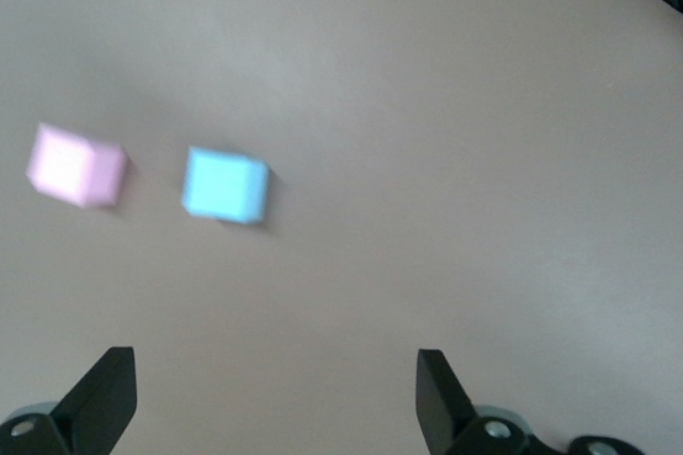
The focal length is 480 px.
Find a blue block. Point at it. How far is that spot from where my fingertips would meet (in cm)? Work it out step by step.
Where the fingertips would meet: at (275, 377), depth ≈ 16.4 cm
Blue block: at (226, 184), depth ≈ 46.3 cm
Forward = object depth - fingertip depth = 46.3 - 16.4 = 29.9 cm
Right of the fingertips ≈ -6.7 cm
Down from the fingertips ≈ -7.4 cm
Distance = sqrt(forward^2 + right^2 + down^2) = sqrt(29.9^2 + (-6.7)^2 + (-7.4)^2) = 31.5 cm
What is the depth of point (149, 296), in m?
0.547
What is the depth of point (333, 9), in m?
0.504
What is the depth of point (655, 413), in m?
0.458
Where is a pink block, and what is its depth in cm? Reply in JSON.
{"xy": [75, 169], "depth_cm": 49.3}
